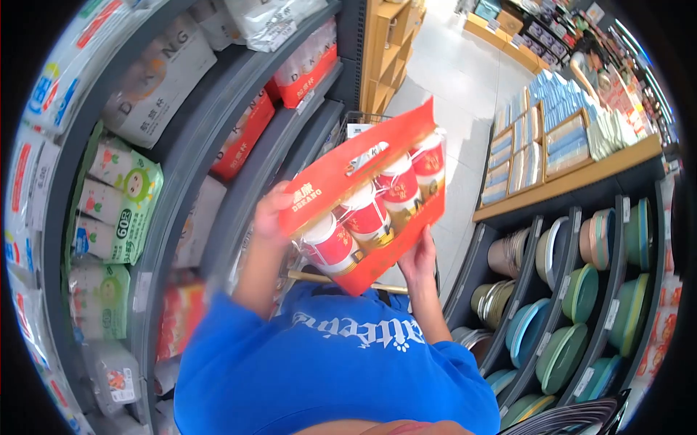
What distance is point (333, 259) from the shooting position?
1.068 feet

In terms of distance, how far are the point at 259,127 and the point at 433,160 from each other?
57.6 cm

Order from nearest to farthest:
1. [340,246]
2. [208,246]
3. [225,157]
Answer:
[340,246] → [225,157] → [208,246]

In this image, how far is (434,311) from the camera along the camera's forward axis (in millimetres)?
443

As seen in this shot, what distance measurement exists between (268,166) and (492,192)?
1646mm

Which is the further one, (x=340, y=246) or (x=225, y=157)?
(x=225, y=157)

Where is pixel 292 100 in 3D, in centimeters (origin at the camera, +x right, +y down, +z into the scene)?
(-18.0, -42.2, 65.0)

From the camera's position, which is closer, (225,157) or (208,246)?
(225,157)

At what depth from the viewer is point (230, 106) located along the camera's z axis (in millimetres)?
366

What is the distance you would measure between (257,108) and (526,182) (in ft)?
4.777

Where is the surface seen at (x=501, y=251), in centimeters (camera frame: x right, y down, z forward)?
(111.0, 18.5, 132.2)

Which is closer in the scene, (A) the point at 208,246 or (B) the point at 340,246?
(B) the point at 340,246

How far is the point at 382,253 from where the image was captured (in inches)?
15.18

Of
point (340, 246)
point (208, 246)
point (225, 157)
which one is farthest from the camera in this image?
point (208, 246)

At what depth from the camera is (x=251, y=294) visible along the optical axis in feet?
1.215

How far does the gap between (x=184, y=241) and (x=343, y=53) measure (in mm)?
862

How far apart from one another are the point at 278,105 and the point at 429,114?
62.5 cm

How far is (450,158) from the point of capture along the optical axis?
1775 mm

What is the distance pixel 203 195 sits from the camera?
0.562 meters

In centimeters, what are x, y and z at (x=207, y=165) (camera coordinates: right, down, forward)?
(-27.8, -12.0, 37.5)

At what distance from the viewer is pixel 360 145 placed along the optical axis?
27.1cm

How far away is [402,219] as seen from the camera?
0.368 m

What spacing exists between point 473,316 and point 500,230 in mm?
698
